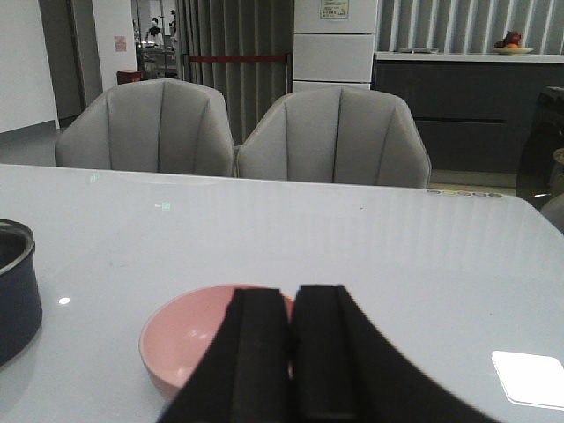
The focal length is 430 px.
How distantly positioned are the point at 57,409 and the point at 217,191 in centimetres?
53.2

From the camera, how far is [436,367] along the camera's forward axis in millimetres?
403

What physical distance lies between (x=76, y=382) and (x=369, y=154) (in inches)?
35.68

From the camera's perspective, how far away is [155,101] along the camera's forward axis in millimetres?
1236

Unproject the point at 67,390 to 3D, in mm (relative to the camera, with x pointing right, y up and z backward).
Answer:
(-185, -160, -369)

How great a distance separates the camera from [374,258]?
0.597m

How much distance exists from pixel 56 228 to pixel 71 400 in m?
0.386

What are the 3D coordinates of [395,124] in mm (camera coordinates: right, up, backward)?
(280, 198, -1103)

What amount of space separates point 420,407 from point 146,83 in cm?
130.0

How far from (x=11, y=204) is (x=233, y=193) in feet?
1.283

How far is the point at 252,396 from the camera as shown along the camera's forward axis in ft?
0.245

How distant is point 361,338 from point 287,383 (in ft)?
0.058

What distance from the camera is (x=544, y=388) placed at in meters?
0.381

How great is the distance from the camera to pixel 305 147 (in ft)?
3.861

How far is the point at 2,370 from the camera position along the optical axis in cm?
38.7

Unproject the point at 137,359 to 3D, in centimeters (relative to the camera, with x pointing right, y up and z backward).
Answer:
(-13.8, -14.7, -40.6)

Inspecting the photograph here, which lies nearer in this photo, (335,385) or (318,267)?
(335,385)

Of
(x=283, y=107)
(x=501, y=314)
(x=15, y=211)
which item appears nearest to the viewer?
(x=501, y=314)

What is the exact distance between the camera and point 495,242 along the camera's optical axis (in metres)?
0.652

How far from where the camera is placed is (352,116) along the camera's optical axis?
116.6cm

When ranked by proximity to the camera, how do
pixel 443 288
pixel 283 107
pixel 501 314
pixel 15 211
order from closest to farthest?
pixel 501 314, pixel 443 288, pixel 15 211, pixel 283 107

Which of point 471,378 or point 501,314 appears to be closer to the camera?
point 471,378
